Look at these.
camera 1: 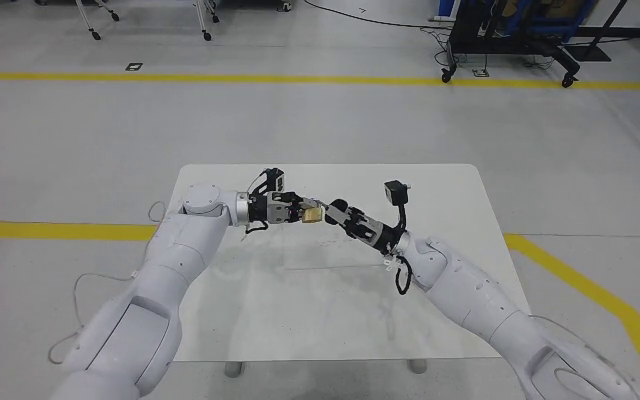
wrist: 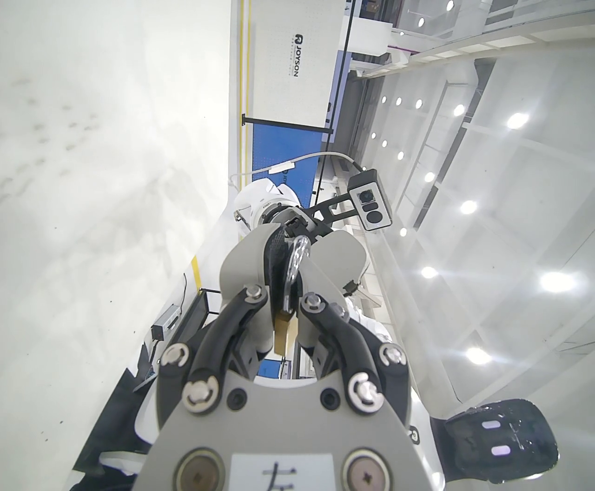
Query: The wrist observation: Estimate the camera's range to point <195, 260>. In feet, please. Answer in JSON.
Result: {"estimate_ft": 7.3}
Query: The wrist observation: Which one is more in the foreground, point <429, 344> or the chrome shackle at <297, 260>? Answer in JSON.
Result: {"estimate": "chrome shackle at <297, 260>"}
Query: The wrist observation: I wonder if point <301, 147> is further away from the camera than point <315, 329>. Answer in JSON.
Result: {"estimate": true}
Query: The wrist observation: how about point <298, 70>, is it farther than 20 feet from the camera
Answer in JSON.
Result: {"estimate": false}
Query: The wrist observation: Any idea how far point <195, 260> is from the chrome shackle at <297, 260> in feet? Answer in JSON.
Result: {"estimate_ft": 7.6}
